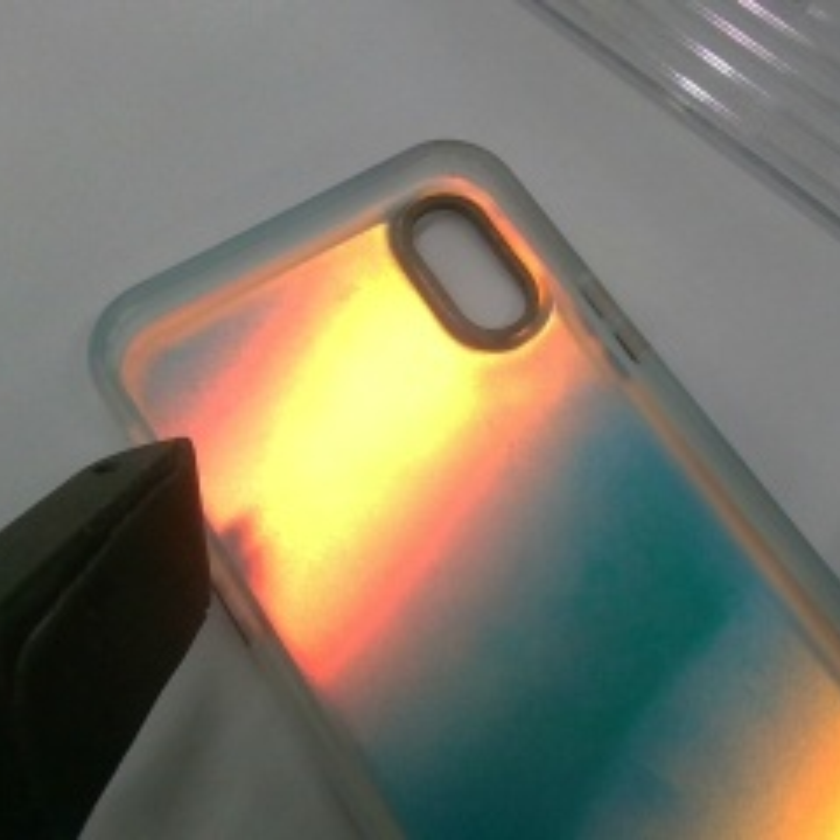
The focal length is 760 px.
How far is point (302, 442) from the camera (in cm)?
11.9
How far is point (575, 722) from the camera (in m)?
0.11
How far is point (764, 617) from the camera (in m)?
0.12
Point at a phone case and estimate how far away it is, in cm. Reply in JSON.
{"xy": [502, 526], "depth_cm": 11.8}
